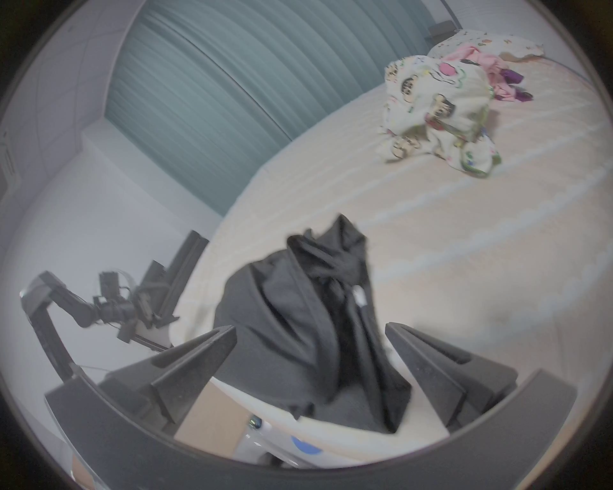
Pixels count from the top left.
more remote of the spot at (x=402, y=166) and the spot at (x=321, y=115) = spot at (x=321, y=115)
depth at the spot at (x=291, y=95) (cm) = 109
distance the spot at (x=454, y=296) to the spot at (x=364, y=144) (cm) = 36
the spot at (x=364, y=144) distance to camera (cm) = 34
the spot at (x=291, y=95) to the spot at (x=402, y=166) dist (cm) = 145
